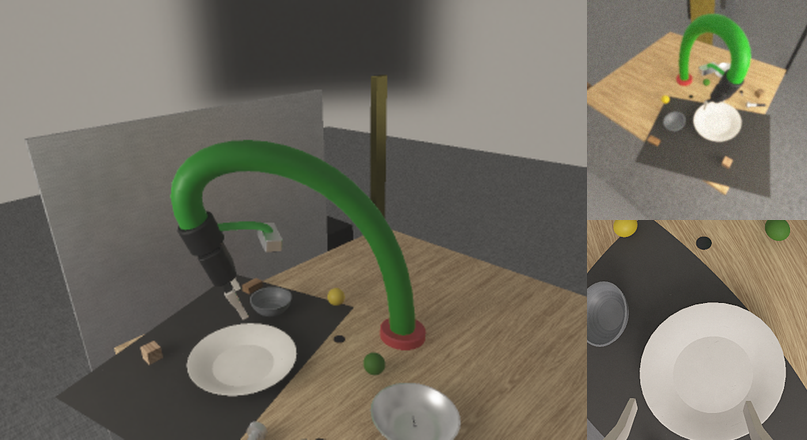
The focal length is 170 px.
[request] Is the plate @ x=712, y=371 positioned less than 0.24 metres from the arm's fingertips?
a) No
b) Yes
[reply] b
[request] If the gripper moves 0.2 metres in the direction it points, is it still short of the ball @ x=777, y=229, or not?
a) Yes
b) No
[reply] b
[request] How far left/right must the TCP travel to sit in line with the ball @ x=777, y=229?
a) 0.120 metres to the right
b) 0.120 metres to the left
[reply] a
